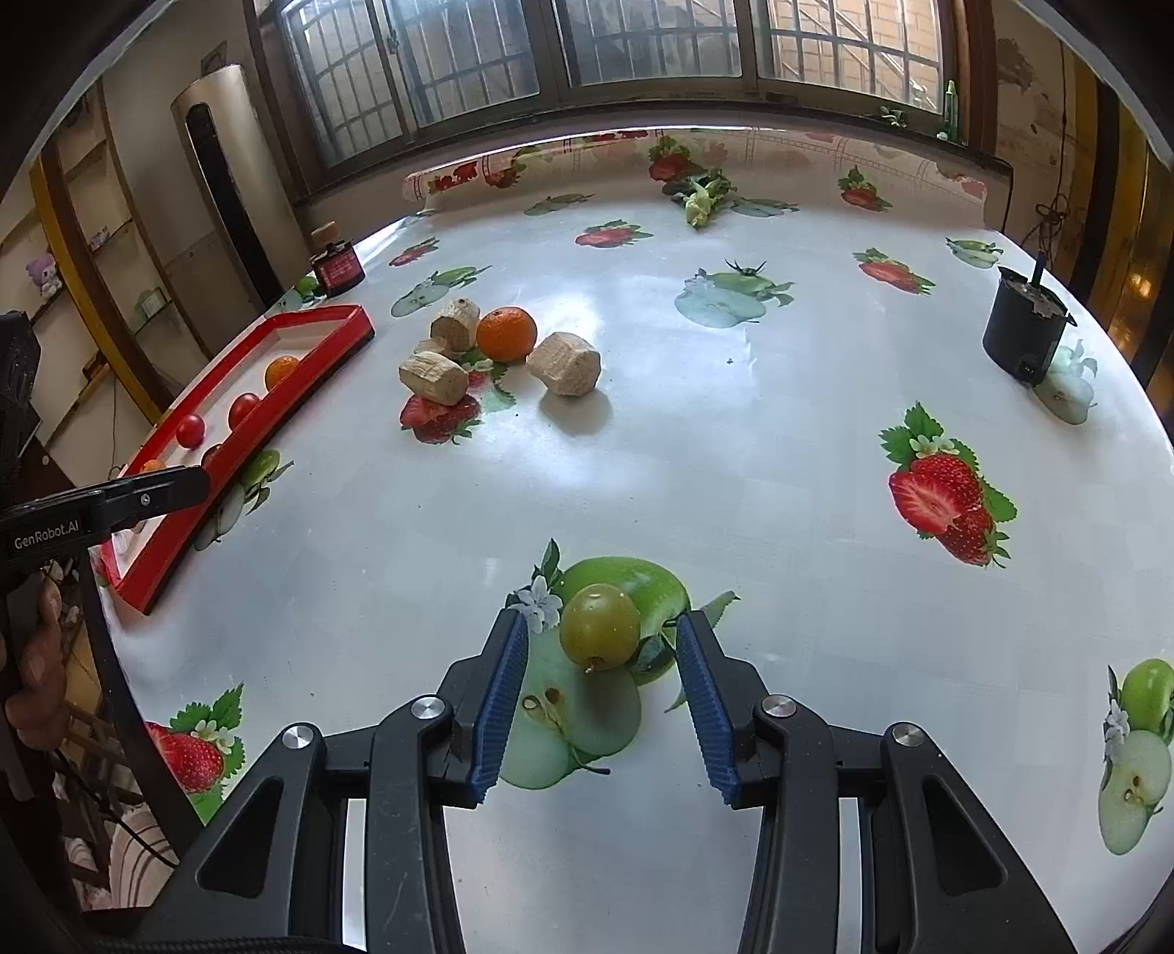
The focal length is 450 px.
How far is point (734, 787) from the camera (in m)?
0.064
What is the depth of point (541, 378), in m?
0.226
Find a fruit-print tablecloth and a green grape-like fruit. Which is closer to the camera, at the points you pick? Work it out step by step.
Fruit-print tablecloth: at (734, 456), depth ≈ 19.2 cm
Green grape-like fruit: at (600, 624), depth ≈ 13.3 cm
Depths: 13.3 < 19.2
Closer to the camera: green grape-like fruit
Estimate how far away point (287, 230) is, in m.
1.370
